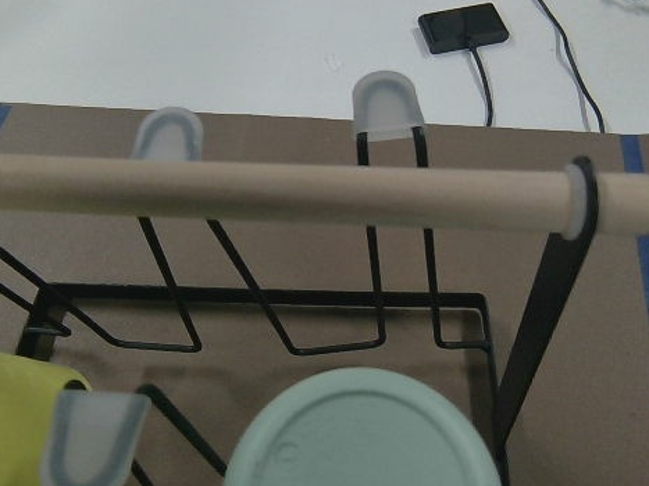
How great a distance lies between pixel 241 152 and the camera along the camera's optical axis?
15.49 inches

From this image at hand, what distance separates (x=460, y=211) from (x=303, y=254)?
0.210 meters

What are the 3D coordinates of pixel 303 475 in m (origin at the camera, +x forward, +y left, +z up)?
(0.126, 0.004, -0.045)

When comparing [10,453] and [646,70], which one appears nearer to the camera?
[10,453]

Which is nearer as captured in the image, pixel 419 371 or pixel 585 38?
pixel 419 371

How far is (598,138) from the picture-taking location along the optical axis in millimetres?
377

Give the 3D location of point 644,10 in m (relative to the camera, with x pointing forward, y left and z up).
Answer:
(0.597, -0.300, 0.219)

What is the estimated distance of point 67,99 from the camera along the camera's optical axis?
0.584 m

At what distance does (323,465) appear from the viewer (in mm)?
127

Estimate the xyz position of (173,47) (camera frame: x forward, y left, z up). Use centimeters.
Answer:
(61.3, 14.4, 18.6)

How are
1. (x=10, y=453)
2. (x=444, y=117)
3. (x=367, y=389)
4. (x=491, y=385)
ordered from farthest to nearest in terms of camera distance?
1. (x=444, y=117)
2. (x=491, y=385)
3. (x=10, y=453)
4. (x=367, y=389)

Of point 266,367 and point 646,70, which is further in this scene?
point 646,70

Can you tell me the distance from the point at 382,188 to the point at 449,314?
186 millimetres

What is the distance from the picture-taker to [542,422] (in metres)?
0.288

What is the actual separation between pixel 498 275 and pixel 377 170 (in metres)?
0.203

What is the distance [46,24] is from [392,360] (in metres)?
0.537

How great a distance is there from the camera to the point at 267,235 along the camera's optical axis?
0.357 meters

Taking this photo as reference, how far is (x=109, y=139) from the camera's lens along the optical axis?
0.408m

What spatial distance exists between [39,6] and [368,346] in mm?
562

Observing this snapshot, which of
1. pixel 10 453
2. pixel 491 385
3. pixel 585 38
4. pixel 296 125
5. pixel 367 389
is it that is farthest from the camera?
pixel 585 38

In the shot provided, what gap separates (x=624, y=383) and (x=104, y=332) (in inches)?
9.46

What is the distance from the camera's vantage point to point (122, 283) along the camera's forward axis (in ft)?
1.141

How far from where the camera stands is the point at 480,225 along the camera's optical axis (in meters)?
0.144
